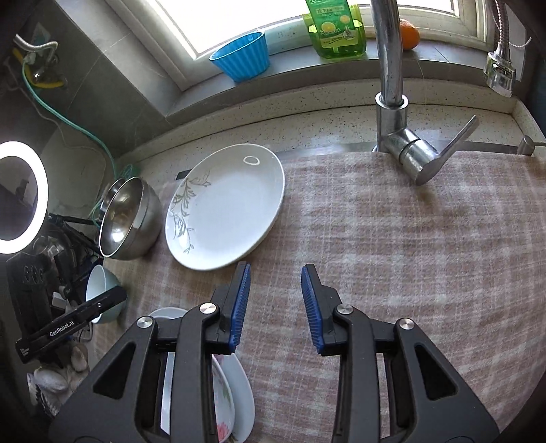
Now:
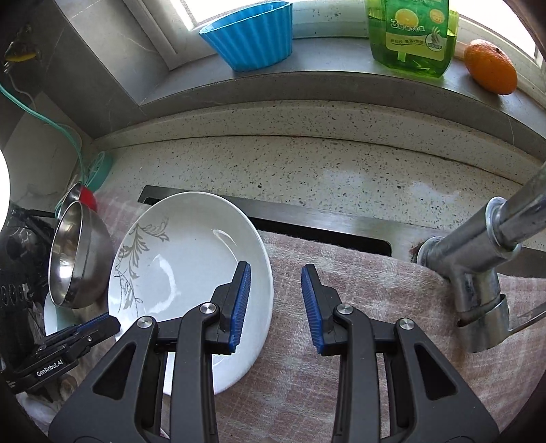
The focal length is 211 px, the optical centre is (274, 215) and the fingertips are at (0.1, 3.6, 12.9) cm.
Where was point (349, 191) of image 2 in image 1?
[322, 135]
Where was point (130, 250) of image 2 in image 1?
[181, 198]
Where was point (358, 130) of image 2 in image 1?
[320, 101]
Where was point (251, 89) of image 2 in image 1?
[249, 90]
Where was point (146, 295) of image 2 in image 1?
[196, 224]
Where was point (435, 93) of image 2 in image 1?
[361, 64]
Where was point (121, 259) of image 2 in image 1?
[174, 204]
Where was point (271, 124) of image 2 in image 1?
[266, 111]
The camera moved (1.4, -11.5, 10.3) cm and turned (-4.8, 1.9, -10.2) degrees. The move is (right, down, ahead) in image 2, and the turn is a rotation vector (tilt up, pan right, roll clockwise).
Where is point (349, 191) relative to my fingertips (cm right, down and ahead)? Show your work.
Same point in image 1: (322, 135)
Lens distortion: too large to triangulate
Depth ≈ 20.2 cm
Right of the camera ≈ 7.6 cm
Down from the camera ≈ -2.5 cm
From the fingertips = (right, down, depth) − fingertips = (7.6, -2.5, 20.2) − (0.1, 3.6, 12.9) = (7.5, -6.1, 7.3) cm
Between the fingers? no
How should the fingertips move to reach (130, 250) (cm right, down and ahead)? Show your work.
Same point in image 1: (181, 198)
Lens distortion: too large to triangulate
Depth ≈ 18.7 cm
Right of the camera ≈ -15.5 cm
Down from the camera ≈ 3.8 cm
From the fingertips = (right, down, depth) − fingertips = (-15.5, 3.8, 18.7) − (0.1, 3.6, 12.9) = (-15.6, 0.2, 5.8) cm
Between the fingers? no
